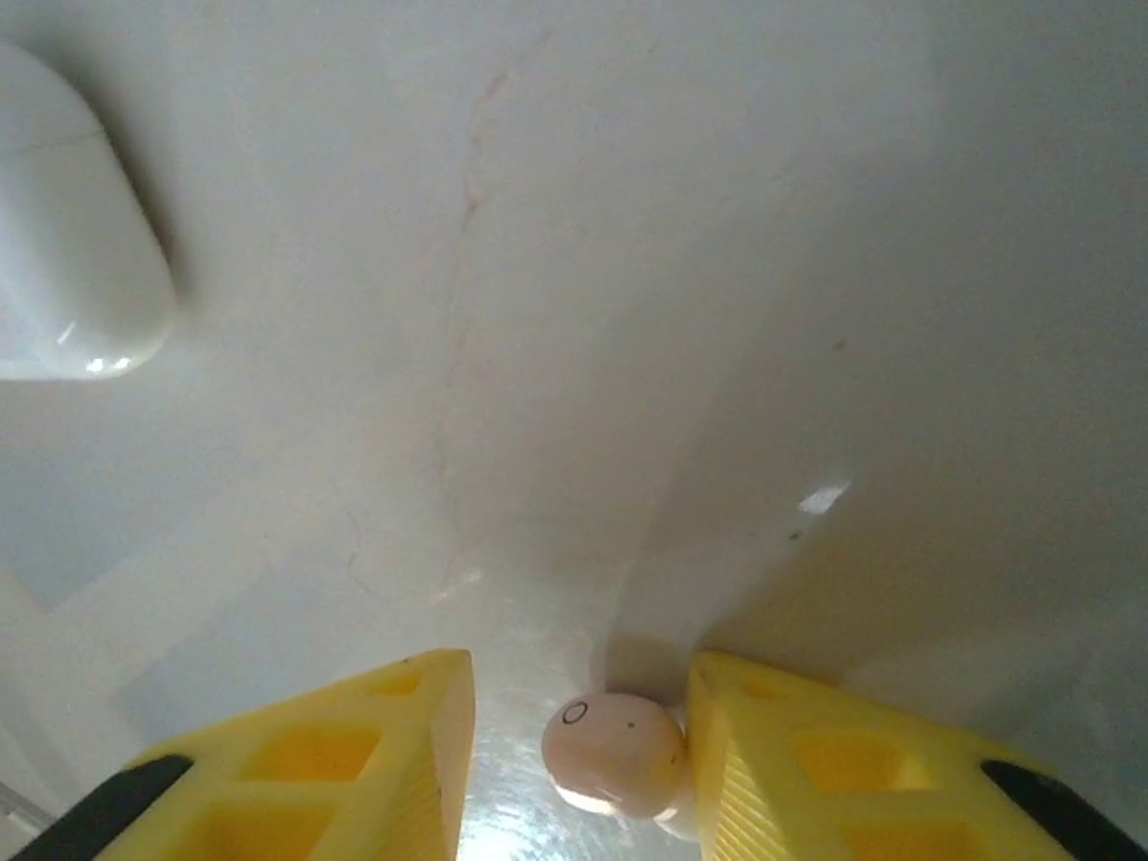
Input: Which horizontal direction in the frame leads the white case @ <72, 268> to the loose pink bud?
Output: right
Input: Toward the white case @ <72, 268> in the image: is the loose pink bud moved up or down?
Output: up
Input: Does the loose pink bud measure less than 8 mm in width? Reply YES or NO.
Output: NO
